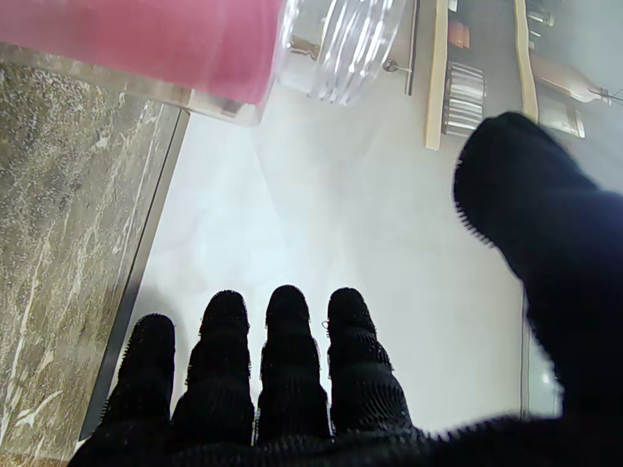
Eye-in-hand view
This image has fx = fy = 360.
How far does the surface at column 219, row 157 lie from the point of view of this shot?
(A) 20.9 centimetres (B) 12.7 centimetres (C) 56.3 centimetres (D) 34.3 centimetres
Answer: (C)
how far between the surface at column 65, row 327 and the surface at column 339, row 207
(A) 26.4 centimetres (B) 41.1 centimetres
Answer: (B)
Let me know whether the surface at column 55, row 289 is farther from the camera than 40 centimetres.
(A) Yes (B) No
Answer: (B)
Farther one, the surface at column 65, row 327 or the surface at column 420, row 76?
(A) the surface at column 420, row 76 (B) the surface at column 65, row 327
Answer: (A)
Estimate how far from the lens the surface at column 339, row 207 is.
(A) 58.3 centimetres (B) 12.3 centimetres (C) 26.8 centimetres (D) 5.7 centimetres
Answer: (A)
